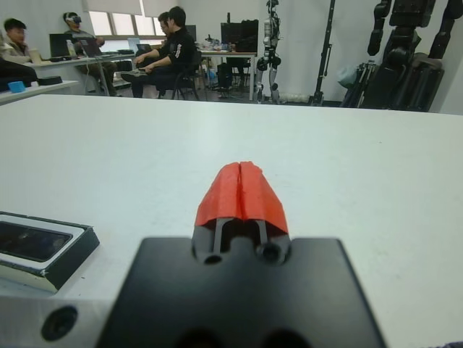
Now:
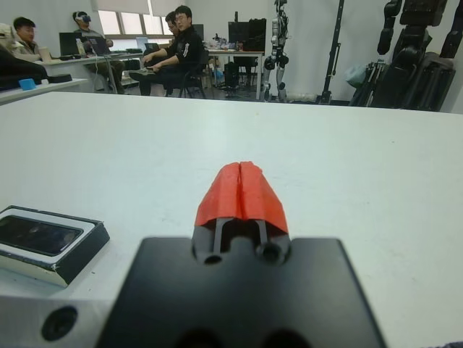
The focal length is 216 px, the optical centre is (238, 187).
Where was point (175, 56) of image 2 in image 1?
[167, 57]
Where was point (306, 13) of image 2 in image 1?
[297, 14]
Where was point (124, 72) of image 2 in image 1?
[115, 73]
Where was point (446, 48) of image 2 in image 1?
[435, 48]
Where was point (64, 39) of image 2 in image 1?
[54, 40]
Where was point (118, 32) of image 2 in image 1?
[109, 33]
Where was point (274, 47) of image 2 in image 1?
[266, 48]
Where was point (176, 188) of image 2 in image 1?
[167, 191]
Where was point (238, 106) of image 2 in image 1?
[230, 108]
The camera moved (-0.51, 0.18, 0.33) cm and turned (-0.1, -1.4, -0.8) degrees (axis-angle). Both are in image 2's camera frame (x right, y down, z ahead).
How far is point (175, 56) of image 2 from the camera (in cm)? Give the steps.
In image 1: (167, 57)
Lens distortion: small
Corrected for the turn = (167, 57) rotated by (0.1, 1.4, 0.8) degrees = (175, 57)
Disparity in y = 57 − 56 = 1 px, too small to triangulate
Depth by eye ≈ 234.0 cm
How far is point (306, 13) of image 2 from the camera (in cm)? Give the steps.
In image 1: (297, 14)
Lens distortion: small
Corrected for the turn = (297, 14) rotated by (0.1, 1.4, 0.8) degrees = (305, 13)
Disparity in x = 305 − 306 = -1 px, too small to triangulate
Depth by eye ≈ 235.0 cm
